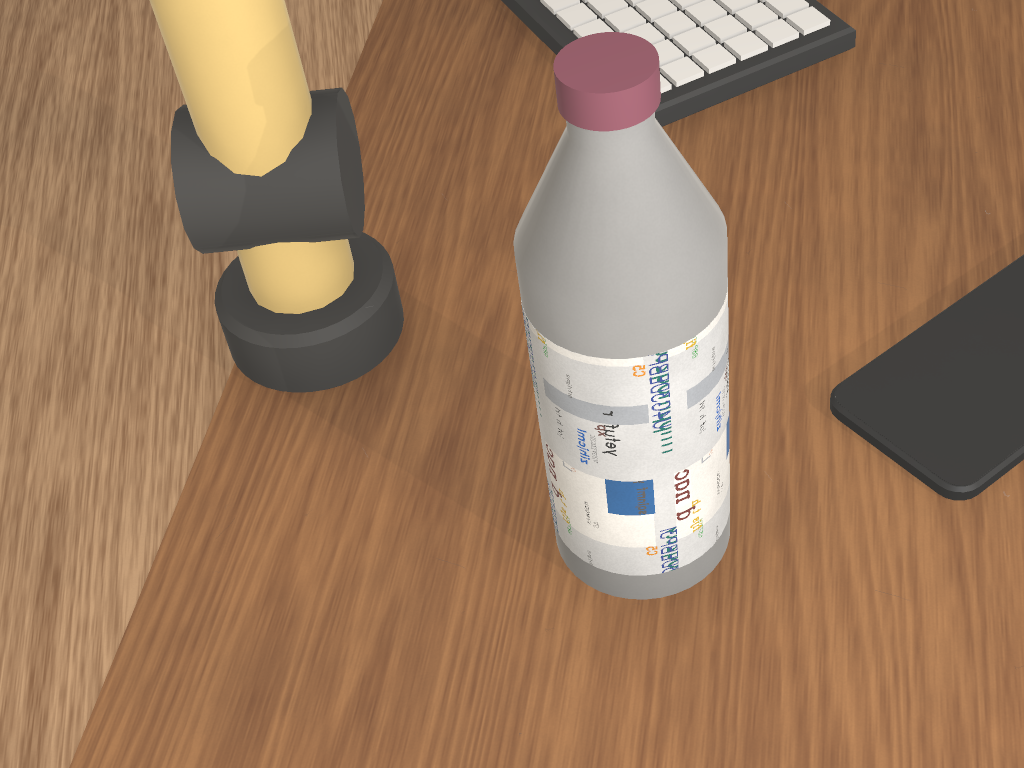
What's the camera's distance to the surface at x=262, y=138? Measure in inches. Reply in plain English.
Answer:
From where the picture was taken, the surface at x=262, y=138 is about 22.2 in away.
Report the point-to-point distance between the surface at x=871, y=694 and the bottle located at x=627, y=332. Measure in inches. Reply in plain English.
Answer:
The surface at x=871, y=694 and the bottle located at x=627, y=332 sit about 6.5 in from each other.
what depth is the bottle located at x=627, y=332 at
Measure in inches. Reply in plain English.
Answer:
The depth at the bottle located at x=627, y=332 is 17.9 in.
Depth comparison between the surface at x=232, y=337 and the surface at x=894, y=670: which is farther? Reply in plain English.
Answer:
Between the surface at x=232, y=337 and the surface at x=894, y=670, the one lying at greater depth is the surface at x=232, y=337.
